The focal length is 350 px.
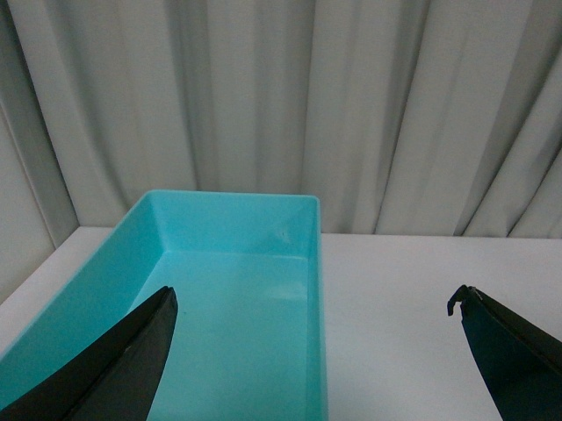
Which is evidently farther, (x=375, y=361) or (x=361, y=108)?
(x=361, y=108)

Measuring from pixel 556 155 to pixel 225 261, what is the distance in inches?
19.54

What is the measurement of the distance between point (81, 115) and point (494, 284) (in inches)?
24.28

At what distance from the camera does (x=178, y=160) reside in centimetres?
50.8

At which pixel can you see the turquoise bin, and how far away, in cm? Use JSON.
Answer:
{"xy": [238, 290], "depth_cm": 46.3}

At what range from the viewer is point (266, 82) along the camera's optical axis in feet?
1.476

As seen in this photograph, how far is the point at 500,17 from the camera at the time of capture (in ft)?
1.289

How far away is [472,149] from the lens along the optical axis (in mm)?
484

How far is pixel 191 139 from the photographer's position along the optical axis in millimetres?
501

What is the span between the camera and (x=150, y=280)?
0.479m

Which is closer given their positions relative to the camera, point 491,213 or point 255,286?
point 255,286

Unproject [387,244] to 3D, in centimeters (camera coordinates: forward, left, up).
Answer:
(56.1, -17.1, -4.6)

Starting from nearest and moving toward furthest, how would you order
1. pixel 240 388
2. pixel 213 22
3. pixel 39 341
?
pixel 39 341 → pixel 240 388 → pixel 213 22

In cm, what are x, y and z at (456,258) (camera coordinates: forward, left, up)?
(53.3, -26.8, -6.5)

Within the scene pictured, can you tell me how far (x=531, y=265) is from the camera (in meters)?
0.522

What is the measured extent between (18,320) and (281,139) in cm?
40.7

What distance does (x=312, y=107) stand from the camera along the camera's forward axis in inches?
18.09

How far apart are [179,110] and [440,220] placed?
16.93 inches
